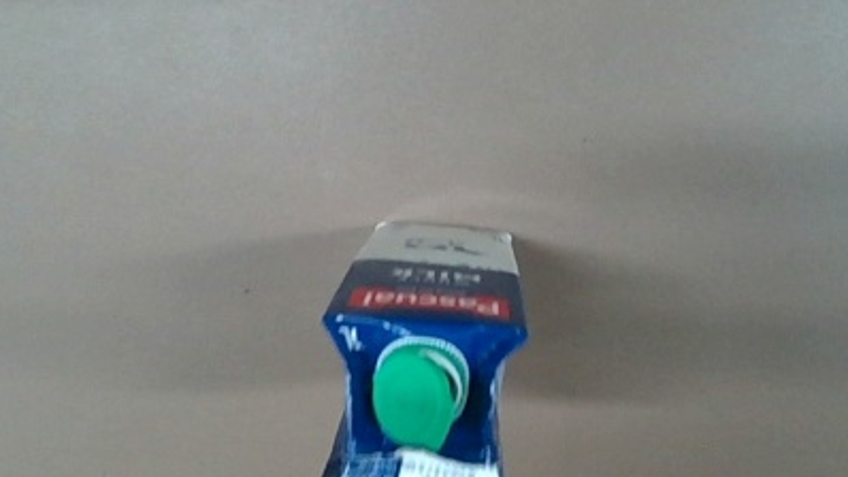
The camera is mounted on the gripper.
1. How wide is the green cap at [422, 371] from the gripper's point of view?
29 millimetres
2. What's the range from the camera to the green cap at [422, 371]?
262 millimetres
